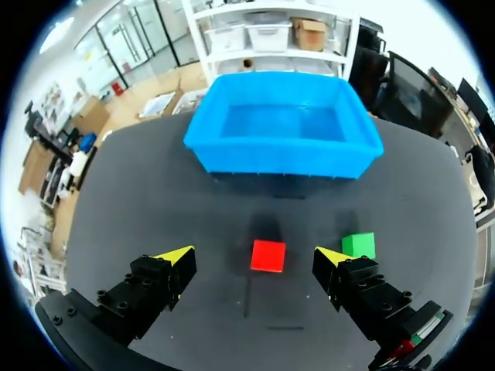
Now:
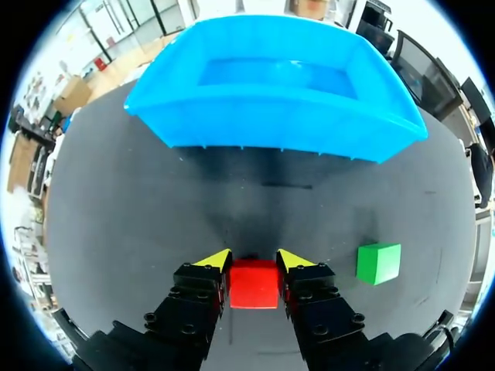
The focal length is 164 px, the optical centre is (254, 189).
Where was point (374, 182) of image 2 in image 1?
[354, 193]
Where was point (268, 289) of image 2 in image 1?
[274, 258]
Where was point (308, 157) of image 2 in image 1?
[302, 178]
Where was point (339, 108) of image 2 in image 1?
[312, 146]
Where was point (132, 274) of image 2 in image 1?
hidden
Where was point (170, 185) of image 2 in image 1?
[208, 198]
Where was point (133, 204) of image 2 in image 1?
[177, 211]
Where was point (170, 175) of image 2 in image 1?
[208, 192]
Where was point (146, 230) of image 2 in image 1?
[188, 229]
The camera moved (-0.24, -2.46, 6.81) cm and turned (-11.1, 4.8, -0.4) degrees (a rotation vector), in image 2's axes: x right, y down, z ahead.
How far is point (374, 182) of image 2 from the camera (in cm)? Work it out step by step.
In image 1: (354, 193)
Lens distortion: too large to triangulate
Estimated depth: about 13.2 cm
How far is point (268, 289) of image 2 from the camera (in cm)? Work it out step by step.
In image 1: (274, 258)
Lens distortion: too large to triangulate
Estimated depth: about 8.5 cm
